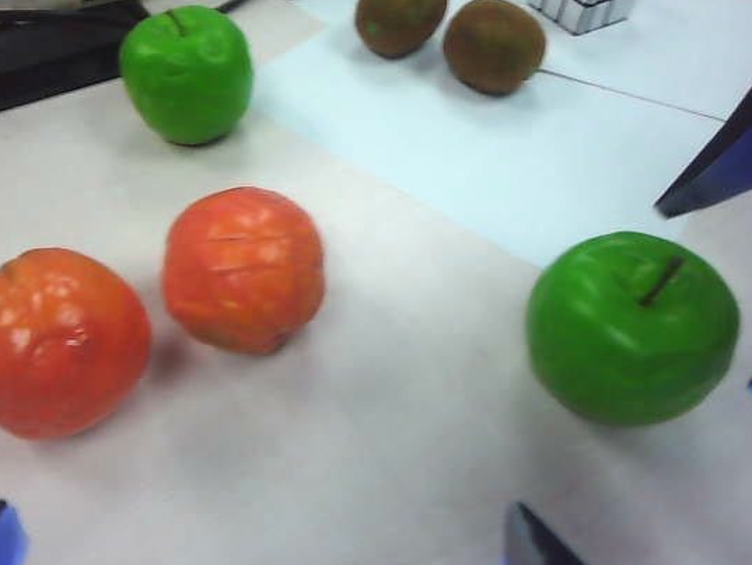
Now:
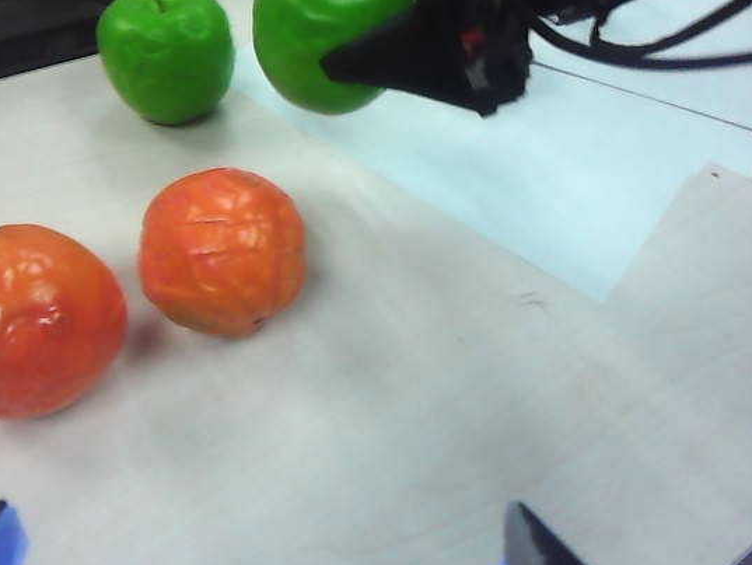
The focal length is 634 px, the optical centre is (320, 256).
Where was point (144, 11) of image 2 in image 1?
[165, 36]
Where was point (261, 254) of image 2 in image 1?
[281, 270]
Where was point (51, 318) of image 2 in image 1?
[78, 340]
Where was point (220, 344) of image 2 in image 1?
[243, 360]
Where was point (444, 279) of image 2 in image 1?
[465, 292]
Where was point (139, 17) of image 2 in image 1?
[160, 42]
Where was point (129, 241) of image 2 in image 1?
[152, 261]
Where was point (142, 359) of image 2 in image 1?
[166, 378]
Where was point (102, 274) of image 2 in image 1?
[127, 294]
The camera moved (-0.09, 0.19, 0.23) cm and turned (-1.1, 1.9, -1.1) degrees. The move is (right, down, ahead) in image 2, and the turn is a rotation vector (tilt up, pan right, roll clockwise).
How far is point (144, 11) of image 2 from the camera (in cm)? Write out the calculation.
Same point in image 1: (165, 36)
Lens distortion: small
Corrected for the turn = (165, 36) rotated by (1.1, -1.9, 1.1) degrees = (146, 17)
Parallax in y = 17 − 11 = 6 px, too small to triangulate
Estimated depth ≈ 36.1 cm
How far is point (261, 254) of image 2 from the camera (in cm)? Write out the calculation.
Same point in image 1: (281, 270)
Lens distortion: small
Corrected for the turn = (281, 270) rotated by (1.1, -1.9, 1.1) degrees = (260, 257)
Parallax in y = 257 − 254 = 3 px, too small to triangulate
Estimated depth ≈ 26.0 cm
